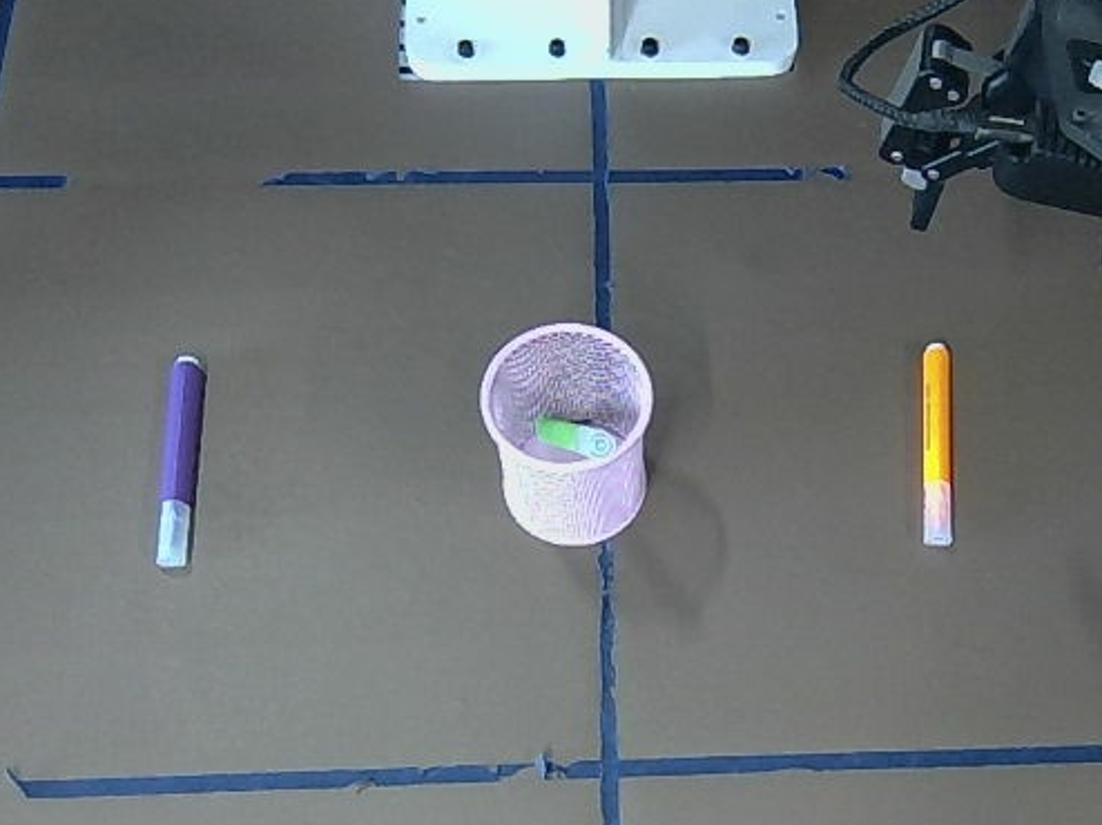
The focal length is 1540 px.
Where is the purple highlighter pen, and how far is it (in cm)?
(184, 447), 89.2 cm
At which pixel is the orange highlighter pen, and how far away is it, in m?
(935, 369), 0.936 m
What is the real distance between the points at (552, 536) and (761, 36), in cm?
38.9
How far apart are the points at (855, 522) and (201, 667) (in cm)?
37.7
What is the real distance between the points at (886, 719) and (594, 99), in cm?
46.4
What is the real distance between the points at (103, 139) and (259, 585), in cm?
33.7
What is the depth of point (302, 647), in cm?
85.2
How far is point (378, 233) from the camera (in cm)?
97.3
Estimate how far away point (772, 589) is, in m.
0.884
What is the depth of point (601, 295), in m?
0.956
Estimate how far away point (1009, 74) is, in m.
0.621
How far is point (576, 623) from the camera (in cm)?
86.6
